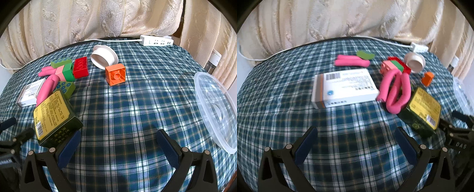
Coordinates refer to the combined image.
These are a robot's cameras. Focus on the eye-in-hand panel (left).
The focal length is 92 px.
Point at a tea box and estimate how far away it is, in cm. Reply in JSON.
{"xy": [54, 113], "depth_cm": 9.3}
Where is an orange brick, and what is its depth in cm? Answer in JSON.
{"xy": [116, 74], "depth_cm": 15.0}
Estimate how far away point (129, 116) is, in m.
0.128
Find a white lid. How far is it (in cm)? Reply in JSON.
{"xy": [104, 57], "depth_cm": 15.4}
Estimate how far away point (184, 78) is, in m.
0.183
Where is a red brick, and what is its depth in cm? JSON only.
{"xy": [81, 69], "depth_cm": 16.9}
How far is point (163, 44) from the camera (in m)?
0.313
